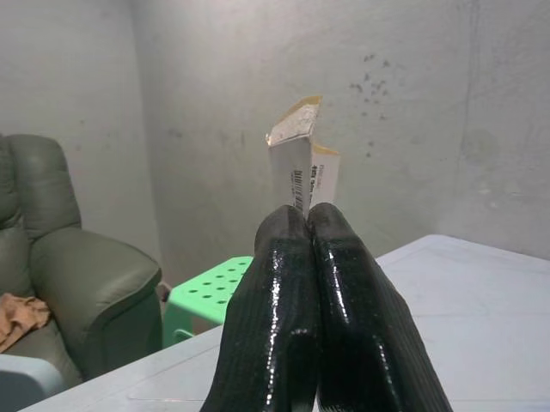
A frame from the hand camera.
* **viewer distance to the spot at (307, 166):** 11.5 centimetres
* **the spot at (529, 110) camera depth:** 52.1 centimetres
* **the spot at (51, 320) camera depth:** 91.8 centimetres
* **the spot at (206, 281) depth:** 79.6 centimetres
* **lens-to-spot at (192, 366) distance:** 28.4 centimetres
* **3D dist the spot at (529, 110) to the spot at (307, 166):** 56.6 centimetres
